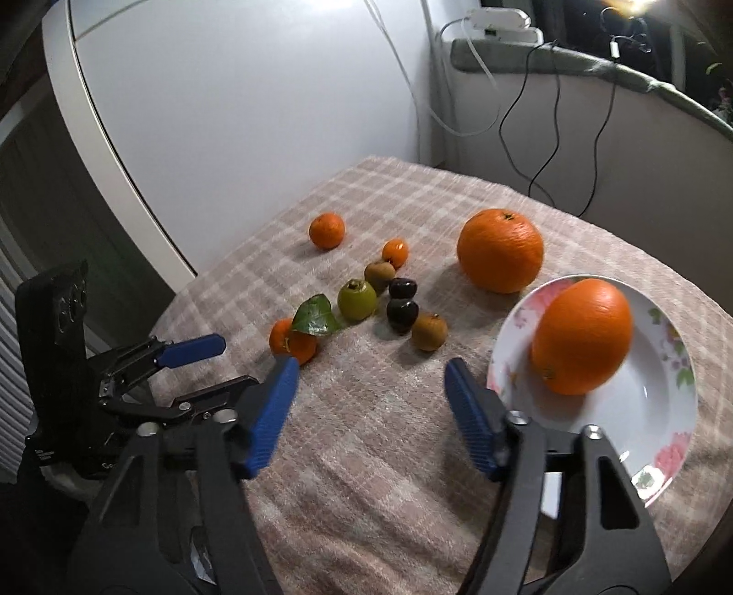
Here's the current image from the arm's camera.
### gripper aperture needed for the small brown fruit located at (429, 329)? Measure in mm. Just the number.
25

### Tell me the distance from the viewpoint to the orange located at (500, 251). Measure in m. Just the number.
0.187

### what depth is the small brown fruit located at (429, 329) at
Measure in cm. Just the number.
19.3

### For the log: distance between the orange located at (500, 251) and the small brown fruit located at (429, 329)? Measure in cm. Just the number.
7.7

